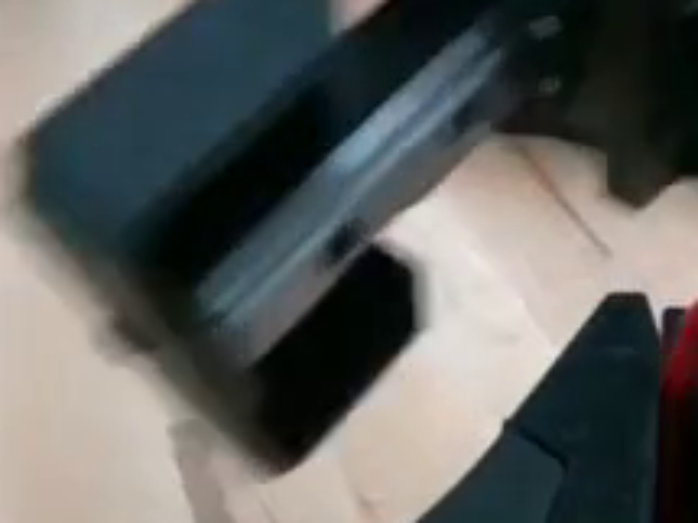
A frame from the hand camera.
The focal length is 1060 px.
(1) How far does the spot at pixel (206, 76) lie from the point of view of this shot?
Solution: Somewhere near 9.4cm.
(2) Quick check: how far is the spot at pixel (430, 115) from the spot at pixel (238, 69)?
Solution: Looks like 3.0cm.
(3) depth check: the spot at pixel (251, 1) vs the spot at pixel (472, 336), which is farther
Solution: The spot at pixel (472, 336) is the farther one.
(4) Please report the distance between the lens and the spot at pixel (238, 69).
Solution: Depth: 9.4cm.
